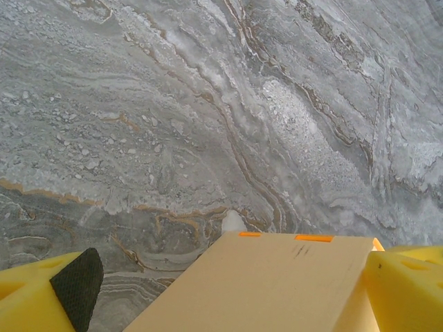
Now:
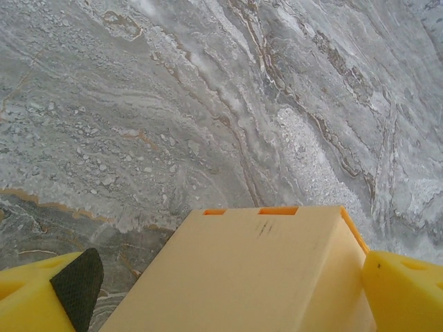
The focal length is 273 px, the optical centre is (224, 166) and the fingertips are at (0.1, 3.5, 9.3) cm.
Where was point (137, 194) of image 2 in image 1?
[123, 176]
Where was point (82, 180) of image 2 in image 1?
[65, 166]
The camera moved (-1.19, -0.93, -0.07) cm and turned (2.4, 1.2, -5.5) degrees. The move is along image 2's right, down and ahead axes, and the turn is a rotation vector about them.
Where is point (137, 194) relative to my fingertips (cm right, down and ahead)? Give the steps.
In image 1: (123, 176)
Lens distortion: small
With the camera's turn undone = (123, 176) rotated by (-2.4, -1.2, 5.5) degrees = (115, 177)
Disparity in x = 115 - 137 = -22 px
Pixels from centre = 115 - 224 = -109 px
Depth = (focal length * move right - pixels from centre * move ahead) / disparity = (273 * (-1.19) - (-109) * (-0.07)) / (-22) = (-324.87 - 7.63) / (-22) = -332.5 / (-22) = 15.1 cm
Right of the camera = (x - centre x) * depth / focal length = (137 - 224) * 15.1 / 273 = -4.8 cm
Down from the camera = (y - centre y) * depth / focal length = (194 - 166) * 15.1 / 273 = 1.5 cm
Offset = (right, down, depth) - fingertips = (-4.8, 1.5, 15.1) - (0.1, 3.5, 9.3) = (-4.9, -2.0, 5.8) cm
Would the fingertips close on that exact spot? no
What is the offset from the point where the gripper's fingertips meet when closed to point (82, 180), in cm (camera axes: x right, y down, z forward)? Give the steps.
In image 1: (65, 166)
Lens distortion: small
With the camera's turn undone = (65, 166) rotated by (-2.4, -1.2, 5.5) degrees = (57, 162)
Disparity in x = 57 - 82 = -25 px
Pixels from centre = 57 - 224 = -167 px
Depth = (focal length * move right - pixels from centre * move ahead) / disparity = (273 * (-1.19) - (-167) * (-0.07)) / (-25) = (-324.87 - 11.69) / (-25) = -336.56 / (-25) = 13.5 cm
Right of the camera = (x - centre x) * depth / focal length = (82 - 224) * 13.5 / 273 = -7.0 cm
Down from the camera = (y - centre y) * depth / focal length = (180 - 166) * 13.5 / 273 = 0.7 cm
Offset = (right, down, depth) - fingertips = (-7.0, 0.7, 13.5) - (0.1, 3.5, 9.3) = (-7.1, -2.8, 4.2) cm
Would the fingertips close on that exact spot? no
